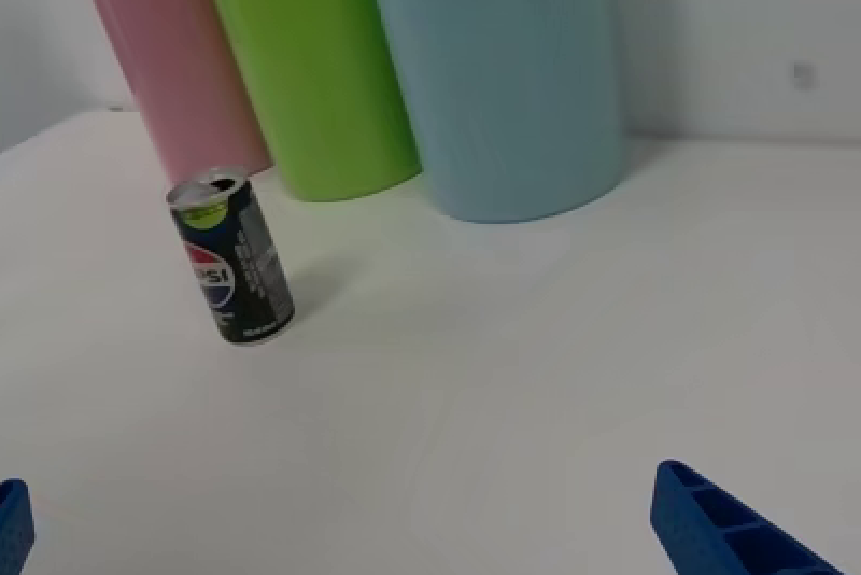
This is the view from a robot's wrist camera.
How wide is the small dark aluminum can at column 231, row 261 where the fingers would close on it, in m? 0.05
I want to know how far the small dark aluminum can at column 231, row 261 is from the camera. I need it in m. 0.51
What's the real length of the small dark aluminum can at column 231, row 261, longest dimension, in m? 0.11
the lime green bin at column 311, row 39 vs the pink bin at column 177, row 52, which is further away pink bin
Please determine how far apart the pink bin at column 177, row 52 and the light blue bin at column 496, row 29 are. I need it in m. 0.33
